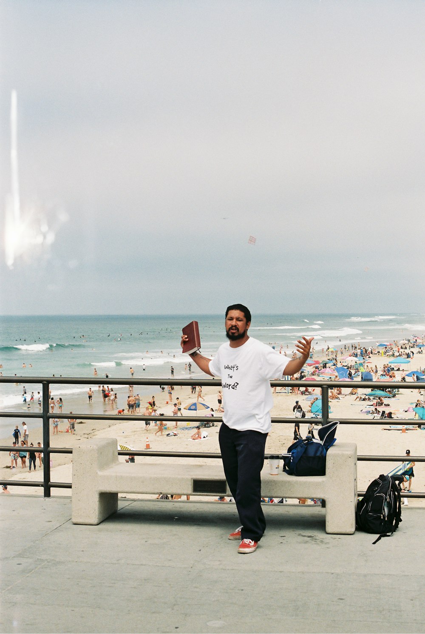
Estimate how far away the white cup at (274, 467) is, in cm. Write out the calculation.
Edge pixels: (274, 456), (274, 475)
Physical size ≈ 14.7 cm
Apparent size = 475 - 456 = 19 px
Focal length ≈ 640 px
Distance from the camera = focal length * physical size / apparent size = 640 * 14.7 / 19 = 495.2 cm
